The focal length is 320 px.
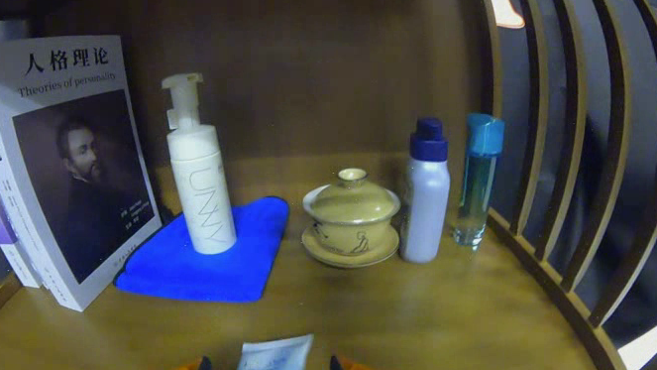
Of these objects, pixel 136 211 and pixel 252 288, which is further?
pixel 136 211

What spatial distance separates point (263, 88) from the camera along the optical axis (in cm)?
33.4

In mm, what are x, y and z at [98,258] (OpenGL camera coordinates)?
(-207, -72, -233)

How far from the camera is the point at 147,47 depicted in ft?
0.98

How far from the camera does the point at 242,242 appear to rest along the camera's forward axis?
0.29m

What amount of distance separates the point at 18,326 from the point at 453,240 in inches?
17.61

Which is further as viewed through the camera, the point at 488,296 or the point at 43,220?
the point at 488,296

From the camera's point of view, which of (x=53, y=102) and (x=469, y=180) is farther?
(x=469, y=180)

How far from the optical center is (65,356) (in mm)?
148

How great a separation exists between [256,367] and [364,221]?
5.71 inches

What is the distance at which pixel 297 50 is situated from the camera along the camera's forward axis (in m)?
0.32

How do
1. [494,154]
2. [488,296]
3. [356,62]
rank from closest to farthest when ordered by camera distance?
[488,296], [494,154], [356,62]

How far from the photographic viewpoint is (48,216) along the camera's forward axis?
0.18 metres

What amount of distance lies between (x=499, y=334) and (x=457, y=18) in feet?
1.19

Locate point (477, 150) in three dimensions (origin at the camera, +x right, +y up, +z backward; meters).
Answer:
(0.138, 0.040, -0.277)

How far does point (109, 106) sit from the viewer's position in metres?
0.26

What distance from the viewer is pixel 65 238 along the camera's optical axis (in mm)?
196

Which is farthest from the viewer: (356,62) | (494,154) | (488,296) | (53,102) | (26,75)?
(356,62)

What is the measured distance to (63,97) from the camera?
19.5 cm

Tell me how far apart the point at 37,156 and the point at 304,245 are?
245mm

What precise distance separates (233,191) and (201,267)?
0.15 meters

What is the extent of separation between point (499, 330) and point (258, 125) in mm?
324

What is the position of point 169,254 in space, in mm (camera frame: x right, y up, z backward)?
(-140, -69, -257)
